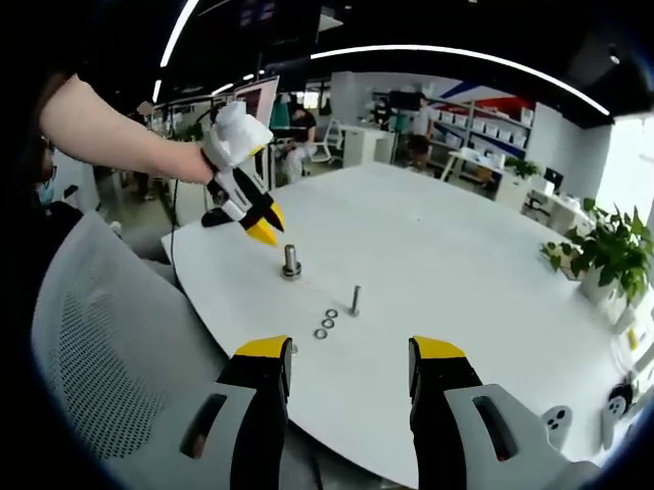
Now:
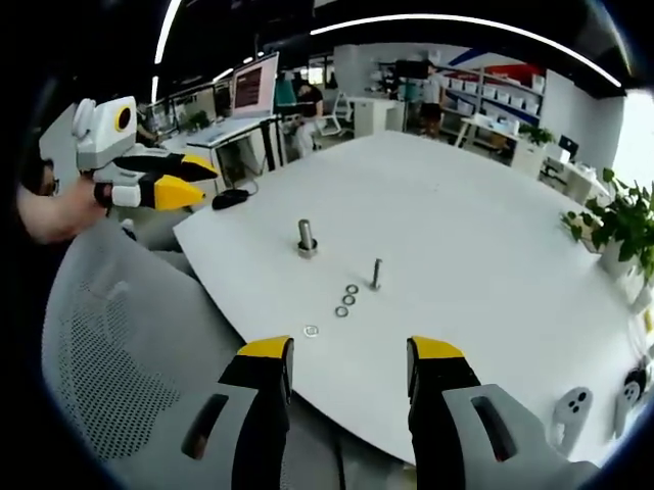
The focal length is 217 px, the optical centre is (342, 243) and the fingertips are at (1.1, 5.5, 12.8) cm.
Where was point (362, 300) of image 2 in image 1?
[341, 324]
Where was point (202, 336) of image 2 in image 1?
[187, 347]
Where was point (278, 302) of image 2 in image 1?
[260, 321]
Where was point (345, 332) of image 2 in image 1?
[325, 353]
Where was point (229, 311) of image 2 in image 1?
[213, 326]
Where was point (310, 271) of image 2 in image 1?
[292, 294]
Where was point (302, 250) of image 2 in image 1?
[286, 273]
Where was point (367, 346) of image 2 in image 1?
[345, 367]
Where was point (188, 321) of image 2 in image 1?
[174, 331]
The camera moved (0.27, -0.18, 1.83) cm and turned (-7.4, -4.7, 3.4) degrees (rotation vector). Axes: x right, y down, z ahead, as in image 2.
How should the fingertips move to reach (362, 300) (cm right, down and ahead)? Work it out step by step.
Match in image 1: (341, 324)
Lens distortion: small
With the camera's turn undone = (341, 324) rotated by (7.4, 4.7, -3.4) degrees = (362, 293)
Shift in y = 293 - 300 = -7 px, too small to triangulate
Depth: about 30.5 cm
Right of the camera: about 2.8 cm
Down from the camera: about 8.3 cm
From the fingertips = (right, down, depth) - fingertips = (2.8, 8.3, 30.5) - (1.1, 5.5, 12.8) = (1.7, 2.8, 17.7) cm
If I closed now, would that point be between the fingertips? no
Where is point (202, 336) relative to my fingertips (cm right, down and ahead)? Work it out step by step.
Match in image 1: (187, 347)
Lens distortion: too large to triangulate
Depth: about 24.5 cm
Right of the camera: about -20.4 cm
Down from the camera: about 13.6 cm
From the fingertips = (right, down, depth) - fingertips = (-20.4, 13.6, 24.5) - (1.1, 5.5, 12.8) = (-21.5, 8.1, 11.7) cm
If I closed now, would that point be between the fingertips? no
